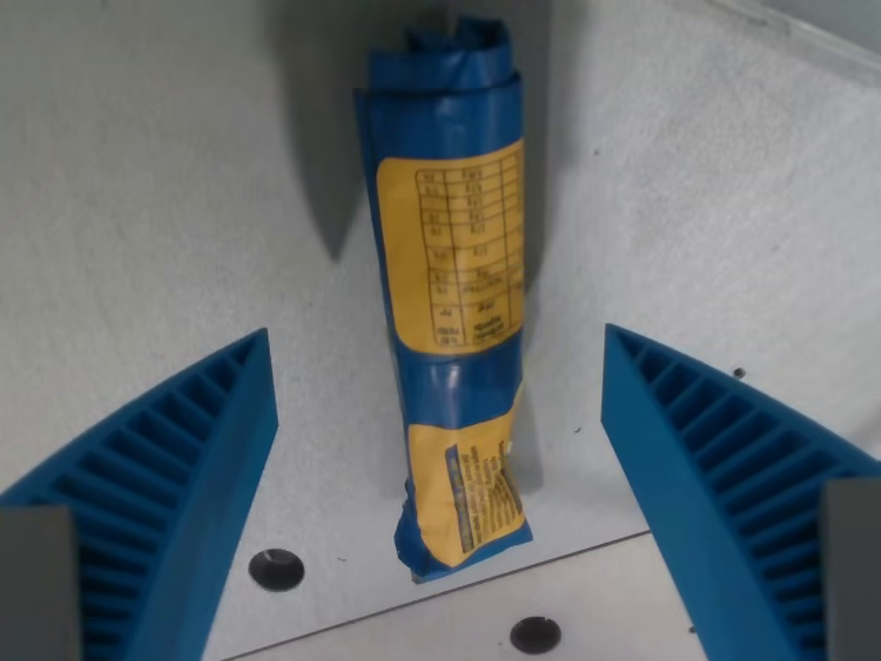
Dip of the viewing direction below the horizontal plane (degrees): 62
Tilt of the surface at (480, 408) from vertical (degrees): 76
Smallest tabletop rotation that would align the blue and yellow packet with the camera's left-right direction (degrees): 86
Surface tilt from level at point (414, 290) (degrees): 37
